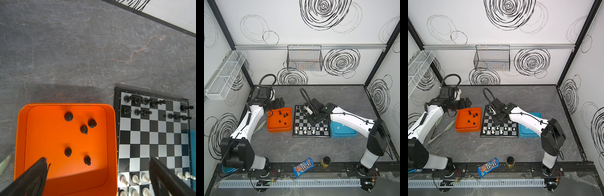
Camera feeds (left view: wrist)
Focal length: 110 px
Along the tool axis, the orange tray @ (20, 135) sits beyond the tool tip by three inches.
Horizontally, the orange tray @ (20, 135) is offset from the gripper to the left.
The distance from the fingertips to the board @ (145, 138) is ten inches.
